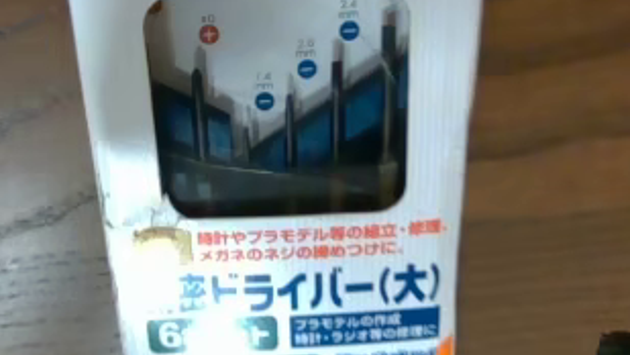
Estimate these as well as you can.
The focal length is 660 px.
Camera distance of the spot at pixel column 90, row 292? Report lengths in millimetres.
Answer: 164
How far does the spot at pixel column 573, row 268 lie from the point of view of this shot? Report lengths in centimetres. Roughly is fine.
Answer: 17
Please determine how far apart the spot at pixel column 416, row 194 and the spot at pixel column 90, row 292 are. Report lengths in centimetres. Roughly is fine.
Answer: 9
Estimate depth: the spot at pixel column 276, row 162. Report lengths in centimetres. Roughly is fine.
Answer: 14
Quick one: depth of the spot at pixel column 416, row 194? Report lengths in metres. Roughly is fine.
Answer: 0.14
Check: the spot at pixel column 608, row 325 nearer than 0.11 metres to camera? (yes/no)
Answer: No
